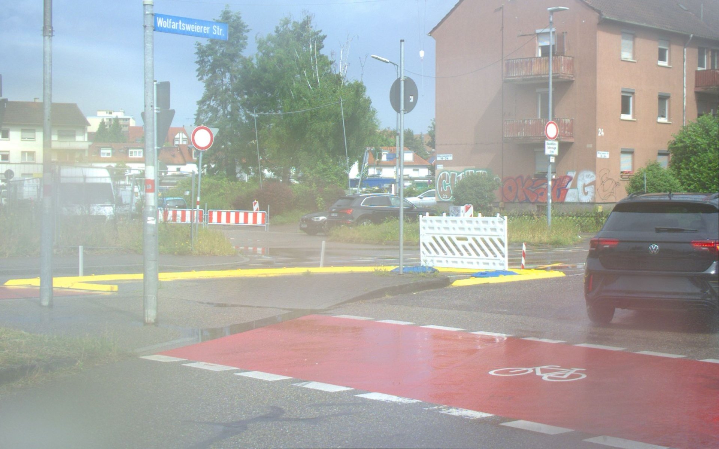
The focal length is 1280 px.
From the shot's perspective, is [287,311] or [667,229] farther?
[287,311]

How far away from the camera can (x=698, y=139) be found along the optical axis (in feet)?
192

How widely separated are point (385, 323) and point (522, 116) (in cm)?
4736

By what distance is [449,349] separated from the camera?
12.6m

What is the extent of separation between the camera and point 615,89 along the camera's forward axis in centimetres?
5833

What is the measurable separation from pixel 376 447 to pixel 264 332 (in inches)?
242

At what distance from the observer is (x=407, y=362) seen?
1140 centimetres

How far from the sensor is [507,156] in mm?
61725

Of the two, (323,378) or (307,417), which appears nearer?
(307,417)

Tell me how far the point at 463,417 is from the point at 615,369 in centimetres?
288

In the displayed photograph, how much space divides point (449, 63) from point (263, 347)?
5254 centimetres

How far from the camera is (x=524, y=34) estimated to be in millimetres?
60952

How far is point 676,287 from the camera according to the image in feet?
45.1

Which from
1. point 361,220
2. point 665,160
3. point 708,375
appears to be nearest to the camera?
point 708,375

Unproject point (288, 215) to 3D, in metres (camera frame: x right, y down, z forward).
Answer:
(-3.54, -0.24, 66.48)

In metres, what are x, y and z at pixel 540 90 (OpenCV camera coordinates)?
(8.65, -6.04, 60.35)

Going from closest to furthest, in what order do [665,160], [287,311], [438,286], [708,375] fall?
[708,375], [287,311], [438,286], [665,160]

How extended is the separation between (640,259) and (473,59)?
50.0 meters

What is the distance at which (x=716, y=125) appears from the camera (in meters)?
59.6

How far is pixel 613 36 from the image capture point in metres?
58.0

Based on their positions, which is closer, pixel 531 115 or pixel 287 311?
pixel 287 311

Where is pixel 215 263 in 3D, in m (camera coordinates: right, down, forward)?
(-2.95, 0.90, 26.78)

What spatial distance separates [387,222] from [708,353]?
3071 centimetres
